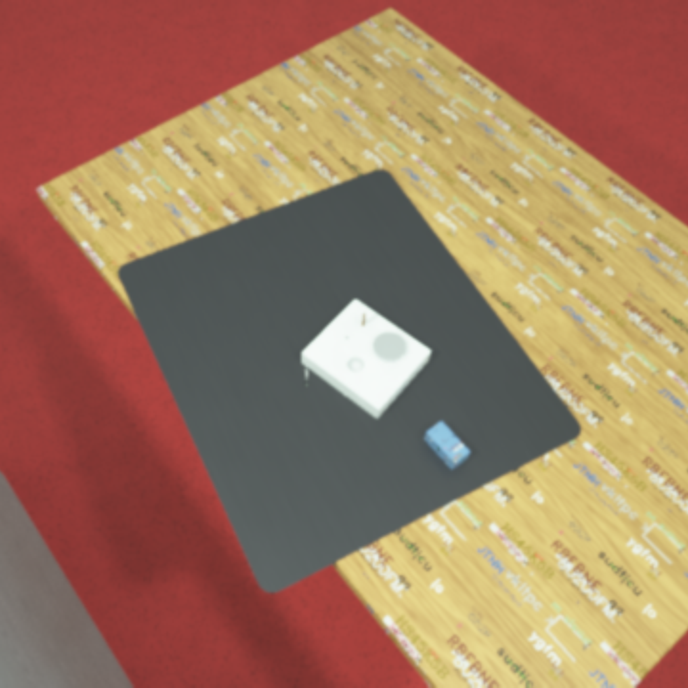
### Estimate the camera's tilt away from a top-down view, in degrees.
31

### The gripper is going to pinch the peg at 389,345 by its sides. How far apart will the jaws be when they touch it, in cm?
4.3

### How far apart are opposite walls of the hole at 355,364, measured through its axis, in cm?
2.3

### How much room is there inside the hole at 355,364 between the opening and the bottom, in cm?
1.4

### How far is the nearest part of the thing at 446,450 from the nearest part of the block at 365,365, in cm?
6.1

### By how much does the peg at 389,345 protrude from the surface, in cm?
0.8

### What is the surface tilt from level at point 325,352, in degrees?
1

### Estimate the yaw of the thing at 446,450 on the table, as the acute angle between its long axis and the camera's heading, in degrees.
43

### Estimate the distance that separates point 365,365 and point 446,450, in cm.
14.4

